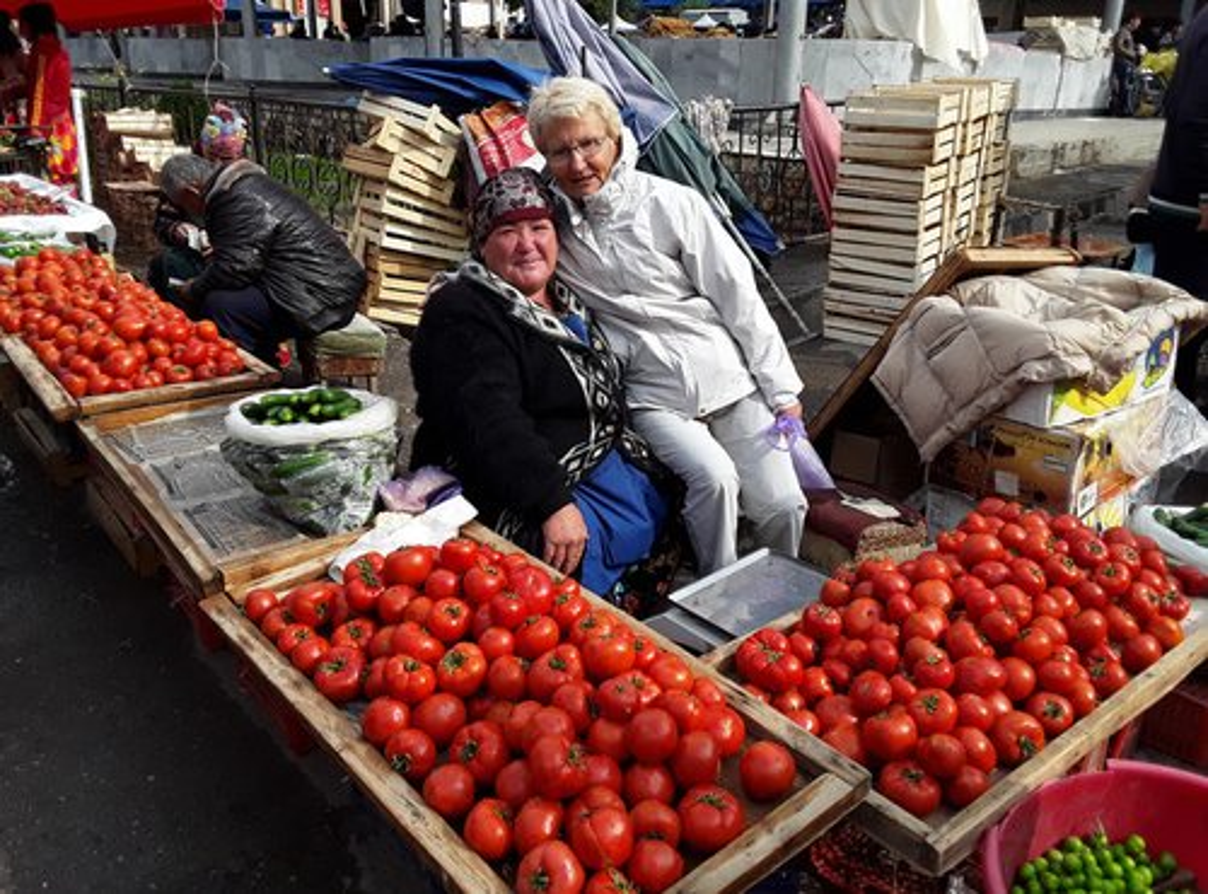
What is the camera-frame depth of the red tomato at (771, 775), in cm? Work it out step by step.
Edges: (766, 740), (766, 802)
Real size across the line of sight ~ 12.1 cm
Apparent size = 802 - 740 = 62 px
Focal length ~ 980 px
Distance = focal length * real size / apparent size = 980 * 12.1 / 62 = 191.3 cm
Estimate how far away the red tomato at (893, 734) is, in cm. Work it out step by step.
Edges: (862, 734), (918, 734)
Real size across the line of sight ~ 12.2 cm
Apparent size = 918 - 862 = 56 px
Distance = focal length * real size / apparent size = 980 * 12.2 / 56 = 213.5 cm
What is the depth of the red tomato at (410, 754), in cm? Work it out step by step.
Edges: (391, 735), (431, 771)
Real size across the line of sight ~ 10.8 cm
Apparent size = sqrt((431 - 391)**2 + (771 - 735)**2) = 54 px
Distance = focal length * real size / apparent size = 980 * 10.8 / 54 = 196.0 cm
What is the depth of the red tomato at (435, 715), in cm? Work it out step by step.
Edges: (456, 695), (425, 734)
Real size across the line of sight ~ 10.5 cm
Apparent size = sqrt((456 - 425)**2 + (734 - 695)**2) = 50 px
Distance = focal length * real size / apparent size = 980 * 10.5 / 50 = 205.8 cm
